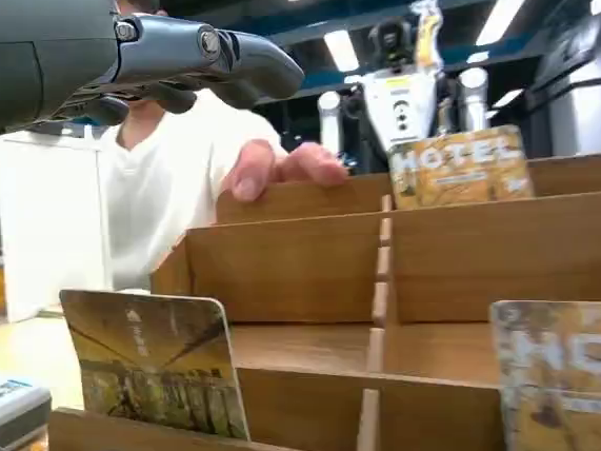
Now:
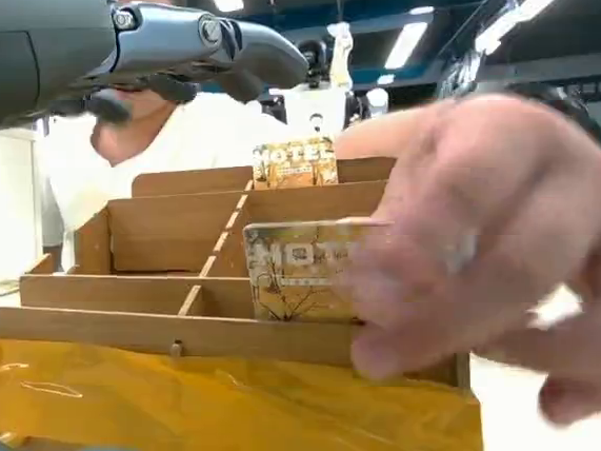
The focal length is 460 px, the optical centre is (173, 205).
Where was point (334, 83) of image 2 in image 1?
[420, 66]
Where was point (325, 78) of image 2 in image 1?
[410, 61]
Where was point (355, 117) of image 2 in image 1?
[445, 102]
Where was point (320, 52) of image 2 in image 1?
[402, 33]
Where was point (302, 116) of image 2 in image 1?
[385, 105]
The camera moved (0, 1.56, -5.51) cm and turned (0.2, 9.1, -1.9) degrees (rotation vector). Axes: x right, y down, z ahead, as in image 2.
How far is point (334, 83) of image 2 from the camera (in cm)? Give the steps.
Same point in image 1: (420, 66)
Lens distortion: small
Corrected for the turn = (420, 66) rotated by (-0.2, -9.1, 1.9) degrees = (336, 84)
Shift in x = 336 − 334 = 2 px, too small to triangulate
Estimated depth ≈ 206.3 cm
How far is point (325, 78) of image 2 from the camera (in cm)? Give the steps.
Same point in image 1: (410, 61)
Lens distortion: small
Corrected for the turn = (410, 61) rotated by (-0.2, -9.1, 1.9) degrees = (328, 78)
Shift in x = 328 − 325 = 3 px, too small to triangulate
Estimated depth ≈ 212.9 cm
